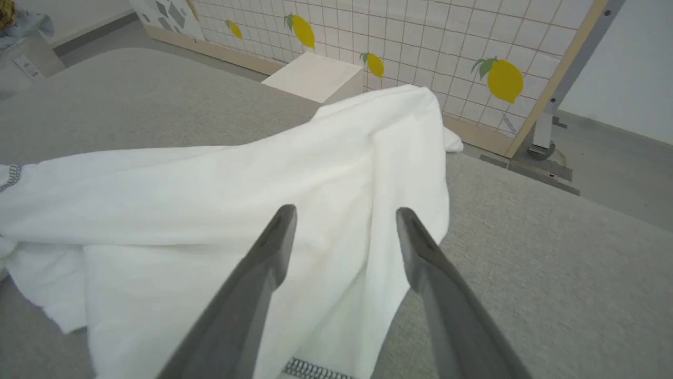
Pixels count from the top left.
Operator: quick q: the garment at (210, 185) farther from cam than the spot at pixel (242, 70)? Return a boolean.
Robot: false
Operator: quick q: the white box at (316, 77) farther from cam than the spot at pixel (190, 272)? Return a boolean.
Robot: true
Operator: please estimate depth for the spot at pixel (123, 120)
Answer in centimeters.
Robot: around 28.8cm
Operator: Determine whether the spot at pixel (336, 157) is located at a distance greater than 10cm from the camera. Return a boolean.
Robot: true
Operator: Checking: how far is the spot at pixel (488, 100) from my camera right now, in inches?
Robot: around 25.3in
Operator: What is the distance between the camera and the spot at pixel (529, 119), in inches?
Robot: around 24.3in
